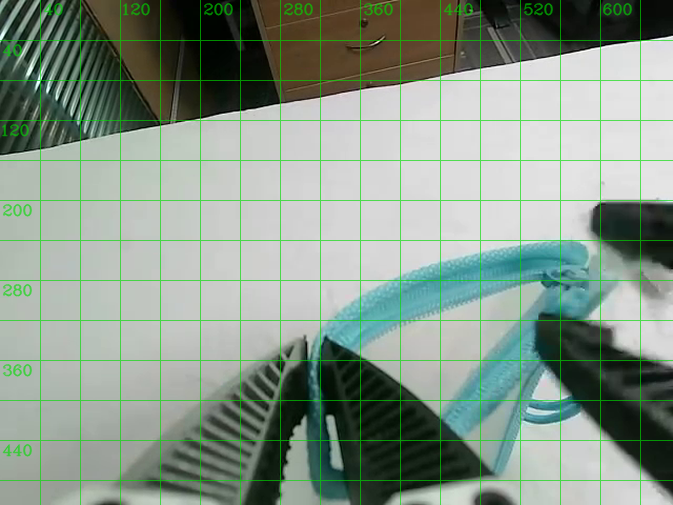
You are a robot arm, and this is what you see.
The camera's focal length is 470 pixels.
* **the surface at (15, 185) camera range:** 445 millimeters.
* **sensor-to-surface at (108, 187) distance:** 430 millimeters.
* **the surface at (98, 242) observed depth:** 400 millimeters.
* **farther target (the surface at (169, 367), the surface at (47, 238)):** The surface at (47, 238).
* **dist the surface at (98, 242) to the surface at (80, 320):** 70 millimeters.
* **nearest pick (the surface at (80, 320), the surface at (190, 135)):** The surface at (80, 320).
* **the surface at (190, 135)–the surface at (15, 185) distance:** 170 millimeters.
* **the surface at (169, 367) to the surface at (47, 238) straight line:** 176 millimeters.
